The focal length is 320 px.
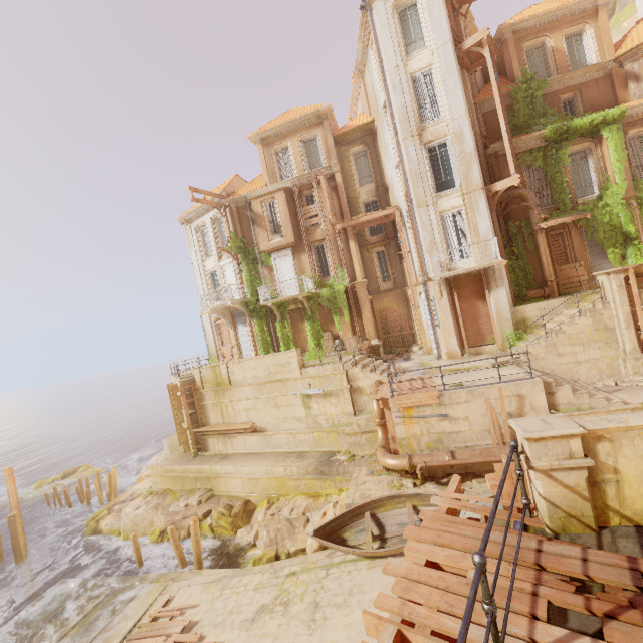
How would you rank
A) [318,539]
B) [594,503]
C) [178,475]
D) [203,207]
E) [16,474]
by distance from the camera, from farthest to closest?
[16,474]
[203,207]
[178,475]
[318,539]
[594,503]

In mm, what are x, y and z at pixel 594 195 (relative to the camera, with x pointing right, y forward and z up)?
(15179, 17891, 7016)

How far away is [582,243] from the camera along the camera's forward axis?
17781 mm

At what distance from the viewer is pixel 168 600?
12.6m

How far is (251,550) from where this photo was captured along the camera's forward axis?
14828 millimetres

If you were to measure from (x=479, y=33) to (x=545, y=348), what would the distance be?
52.1ft

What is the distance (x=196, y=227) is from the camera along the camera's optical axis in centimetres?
2730

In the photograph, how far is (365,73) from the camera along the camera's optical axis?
22.5 meters

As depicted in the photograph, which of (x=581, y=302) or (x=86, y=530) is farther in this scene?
(x=86, y=530)

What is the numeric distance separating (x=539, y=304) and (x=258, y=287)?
16613mm

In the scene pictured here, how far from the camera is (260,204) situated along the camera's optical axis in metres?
23.6

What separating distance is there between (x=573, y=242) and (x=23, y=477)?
191ft

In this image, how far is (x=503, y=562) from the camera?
3.34 metres

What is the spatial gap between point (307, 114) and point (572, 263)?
1913 cm

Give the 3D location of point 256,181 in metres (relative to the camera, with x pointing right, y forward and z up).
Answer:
(-4.98, 24.69, 10.76)

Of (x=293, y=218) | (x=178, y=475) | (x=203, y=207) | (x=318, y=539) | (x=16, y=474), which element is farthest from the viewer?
(x=16, y=474)

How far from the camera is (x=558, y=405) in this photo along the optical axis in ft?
37.5

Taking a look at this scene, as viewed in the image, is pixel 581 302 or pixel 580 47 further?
pixel 580 47

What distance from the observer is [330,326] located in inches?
916

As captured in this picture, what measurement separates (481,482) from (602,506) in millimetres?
9139

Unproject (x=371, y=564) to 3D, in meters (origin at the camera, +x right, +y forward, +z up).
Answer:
(1.61, 10.43, -7.87)

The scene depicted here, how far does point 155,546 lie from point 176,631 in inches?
304

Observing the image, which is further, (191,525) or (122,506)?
(122,506)
